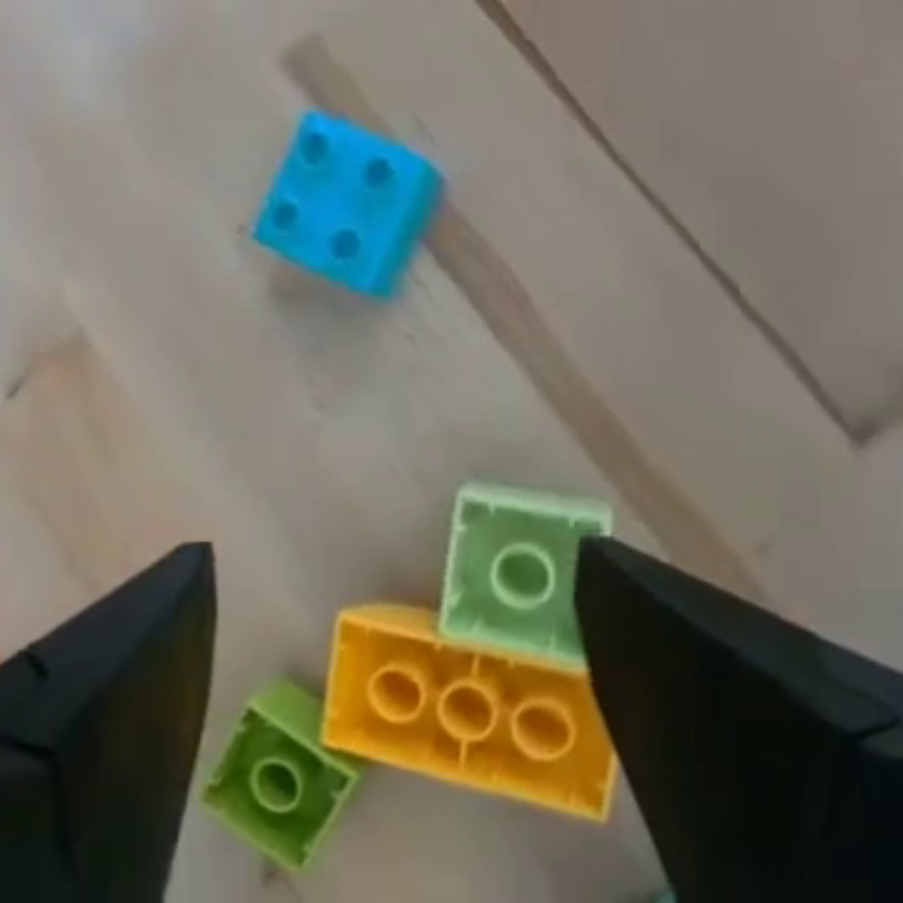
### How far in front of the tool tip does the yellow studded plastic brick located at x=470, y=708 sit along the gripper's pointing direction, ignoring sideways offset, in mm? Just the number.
53

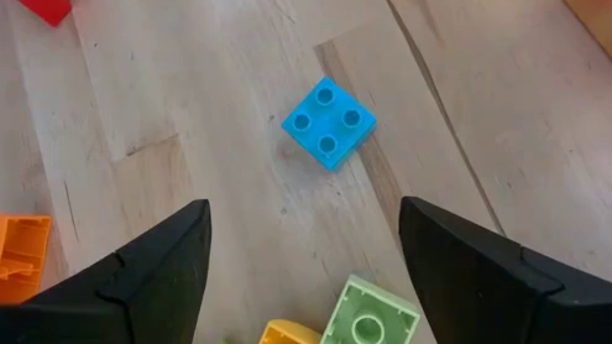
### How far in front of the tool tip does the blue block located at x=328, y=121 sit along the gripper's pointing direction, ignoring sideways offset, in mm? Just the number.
82

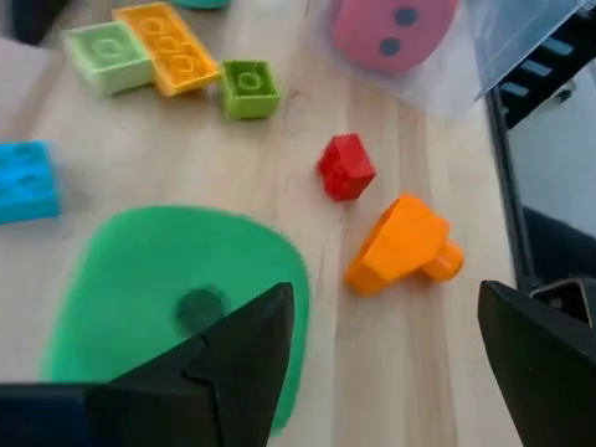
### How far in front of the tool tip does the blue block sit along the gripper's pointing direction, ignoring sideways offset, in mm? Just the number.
79

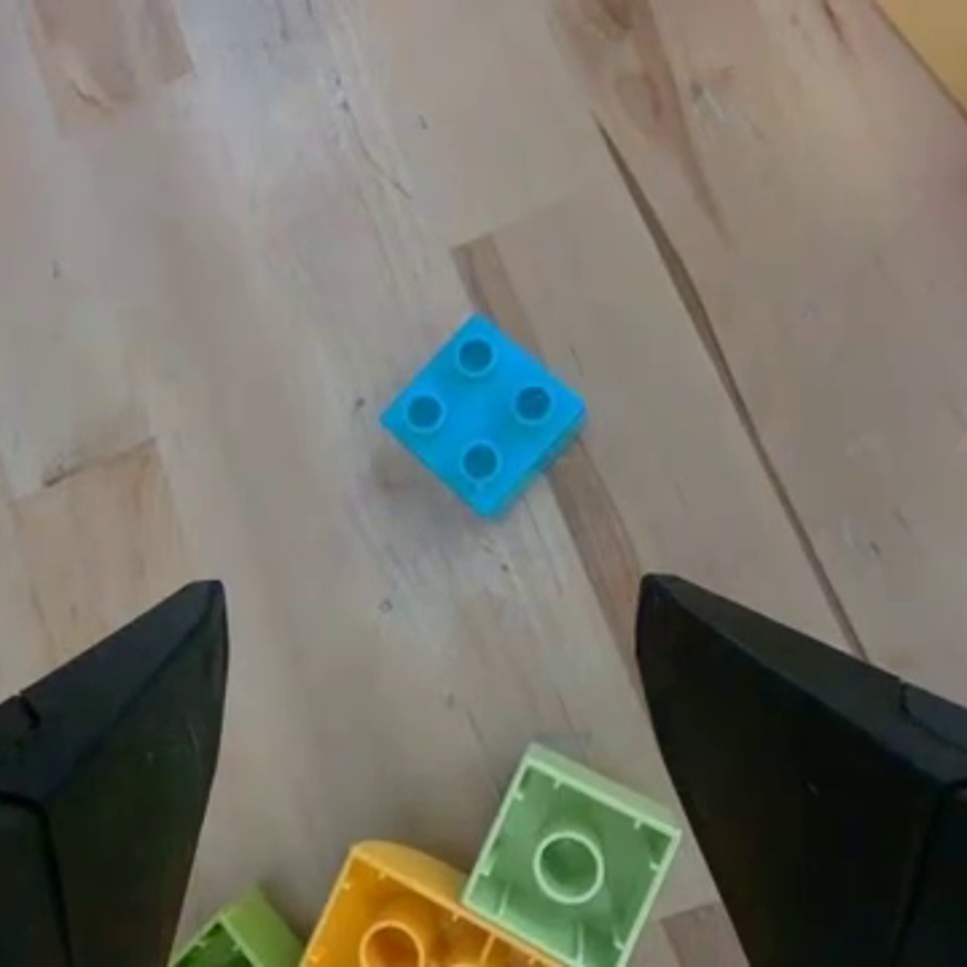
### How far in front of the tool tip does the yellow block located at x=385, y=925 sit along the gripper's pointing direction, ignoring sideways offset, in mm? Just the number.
35

